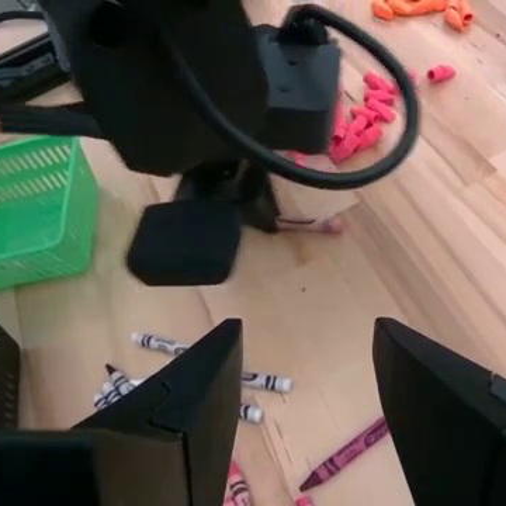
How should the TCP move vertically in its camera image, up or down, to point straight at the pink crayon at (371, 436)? Down
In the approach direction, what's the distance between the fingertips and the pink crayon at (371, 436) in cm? 11.1 cm
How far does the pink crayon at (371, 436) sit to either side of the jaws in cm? Right by 4.8 cm
